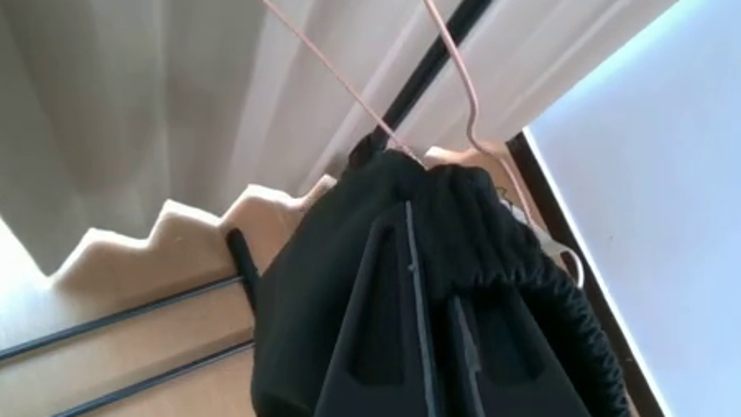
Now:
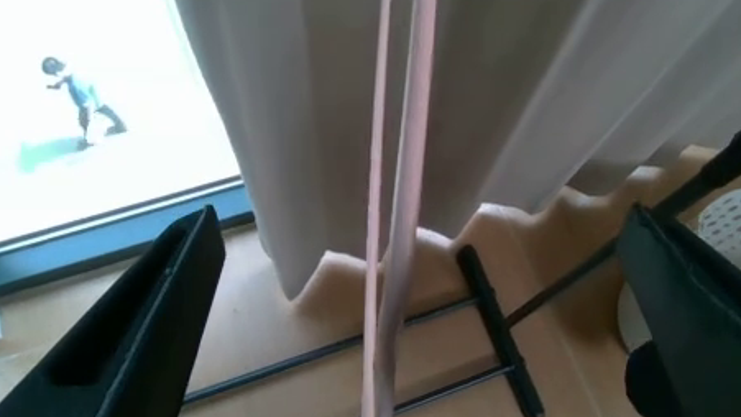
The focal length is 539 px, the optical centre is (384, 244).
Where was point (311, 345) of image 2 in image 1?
[73, 322]
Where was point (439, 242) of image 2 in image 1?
[207, 221]
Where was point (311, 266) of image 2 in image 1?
[69, 243]
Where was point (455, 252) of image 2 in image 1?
[225, 232]
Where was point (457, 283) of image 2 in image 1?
[226, 262]
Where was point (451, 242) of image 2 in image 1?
[219, 221]
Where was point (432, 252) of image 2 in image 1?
[201, 231]
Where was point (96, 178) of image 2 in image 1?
out of view
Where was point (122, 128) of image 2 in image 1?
out of view
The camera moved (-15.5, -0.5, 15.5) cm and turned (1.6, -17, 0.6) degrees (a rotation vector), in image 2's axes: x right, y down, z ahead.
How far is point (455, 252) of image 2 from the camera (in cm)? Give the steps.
Match in image 1: (225, 232)
Lens distortion: small
Without the rotation = (225, 232) rotated by (-1.6, 17, -0.6) degrees = (389, 248)
Disparity in x = 389 - 455 = -66 px
Pixels from centre = 389 - 384 = 5 px
Depth = (focal length · move right - pixels from centre · move ahead) / disparity = (539 · (-15.5) - 5 · 15.5) / (-66) = (-8354.5 - 77.5) / (-66) = -8432 / (-66) = 127.8 cm
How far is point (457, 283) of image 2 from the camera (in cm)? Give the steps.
Match in image 1: (226, 262)
Lens distortion: small
Without the rotation = (226, 262) rotated by (-1.6, 17, -0.6) degrees = (390, 277)
Disparity in x = 390 - 457 = -67 px
Pixels from centre = 390 - 384 = 6 px
Depth = (focal length · move right - pixels from centre · move ahead) / disparity = (539 · (-15.5) - 6 · 15.5) / (-67) = (-8354.5 - 93) / (-67) = -8447.5 / (-67) = 126.1 cm
